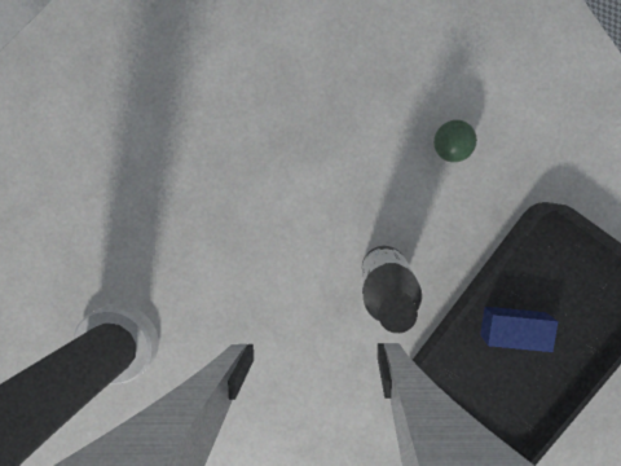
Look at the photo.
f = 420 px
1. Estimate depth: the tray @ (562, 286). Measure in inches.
17.4 in
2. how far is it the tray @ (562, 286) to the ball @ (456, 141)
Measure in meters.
0.208 m
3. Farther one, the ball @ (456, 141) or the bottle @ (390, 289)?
The ball
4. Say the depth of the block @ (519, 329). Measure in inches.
16.8 in
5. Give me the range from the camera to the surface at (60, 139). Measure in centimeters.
48.3 cm
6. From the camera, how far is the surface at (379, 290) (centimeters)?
33.8 cm
